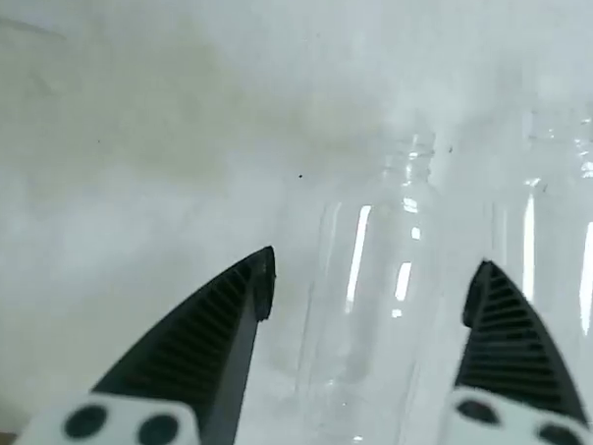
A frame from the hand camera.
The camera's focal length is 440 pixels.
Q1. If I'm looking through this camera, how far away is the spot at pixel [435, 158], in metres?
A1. 0.157 m.

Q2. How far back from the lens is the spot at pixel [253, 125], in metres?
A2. 0.146 m.

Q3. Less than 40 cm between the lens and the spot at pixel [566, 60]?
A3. Yes.

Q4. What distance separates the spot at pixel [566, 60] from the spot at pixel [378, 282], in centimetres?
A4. 10.3 cm.

